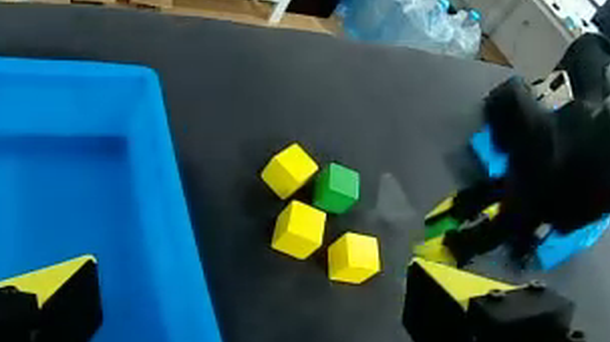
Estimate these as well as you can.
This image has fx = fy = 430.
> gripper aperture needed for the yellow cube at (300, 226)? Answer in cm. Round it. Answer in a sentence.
I'd say 4 centimeters.
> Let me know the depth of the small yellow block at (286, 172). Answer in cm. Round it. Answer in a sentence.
I'd estimate 34 centimeters.
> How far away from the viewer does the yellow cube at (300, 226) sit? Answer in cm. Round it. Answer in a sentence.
That's 31 centimeters.
